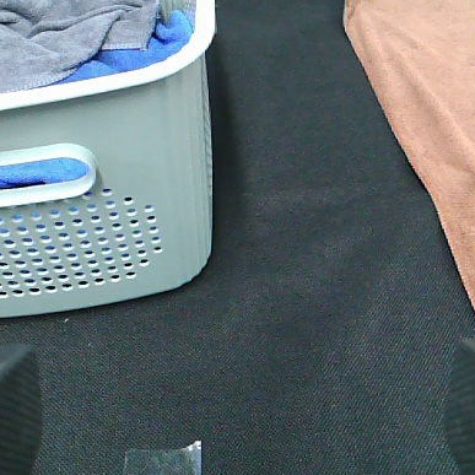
claw tip to the perforated grey basket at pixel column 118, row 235 distance	10 inches.
